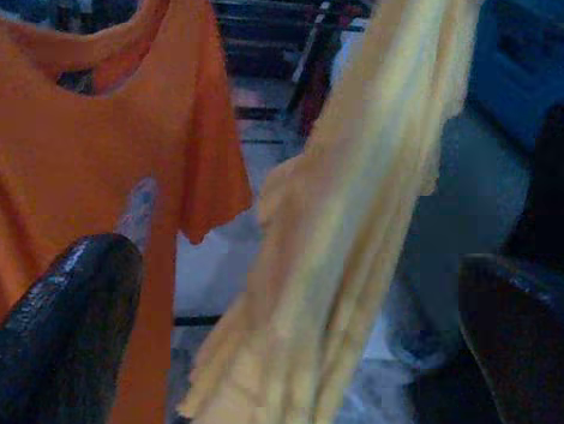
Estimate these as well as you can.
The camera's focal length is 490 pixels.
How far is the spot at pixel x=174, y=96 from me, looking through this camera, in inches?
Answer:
15.0 in.
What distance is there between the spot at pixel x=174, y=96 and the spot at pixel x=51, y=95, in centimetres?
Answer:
12.3 cm.
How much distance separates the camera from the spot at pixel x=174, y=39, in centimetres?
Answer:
37.0 cm.
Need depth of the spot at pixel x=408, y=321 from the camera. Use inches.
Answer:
36.4 in.
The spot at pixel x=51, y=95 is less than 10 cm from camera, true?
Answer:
Nope.
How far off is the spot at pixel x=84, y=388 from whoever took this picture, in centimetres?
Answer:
6.9 cm.
